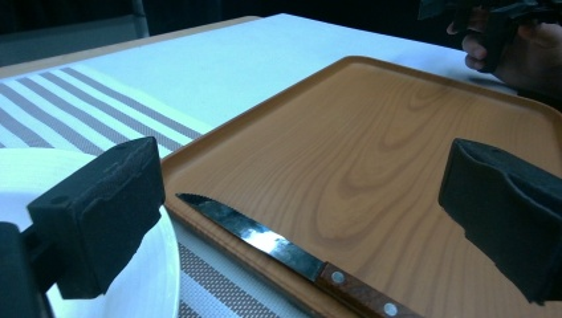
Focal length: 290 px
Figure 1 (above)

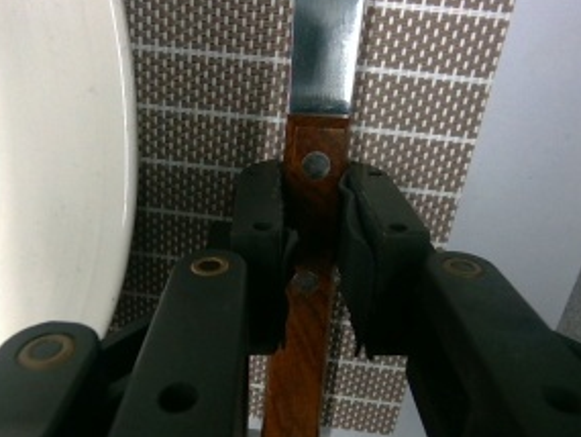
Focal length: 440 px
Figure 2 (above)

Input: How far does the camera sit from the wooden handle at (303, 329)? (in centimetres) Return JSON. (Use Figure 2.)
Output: {"answer_cm": 10.1}
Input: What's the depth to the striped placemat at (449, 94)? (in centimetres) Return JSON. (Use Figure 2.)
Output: {"answer_cm": 9.3}
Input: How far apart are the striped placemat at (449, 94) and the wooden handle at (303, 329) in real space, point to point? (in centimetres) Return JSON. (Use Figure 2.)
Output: {"answer_cm": 6.0}
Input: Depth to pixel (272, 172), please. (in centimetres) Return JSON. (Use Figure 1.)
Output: {"answer_cm": 22.2}
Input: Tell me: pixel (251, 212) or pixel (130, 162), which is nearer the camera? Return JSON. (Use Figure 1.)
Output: {"answer": "pixel (130, 162)"}
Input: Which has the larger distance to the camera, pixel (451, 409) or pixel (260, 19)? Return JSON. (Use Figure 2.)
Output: {"answer": "pixel (260, 19)"}
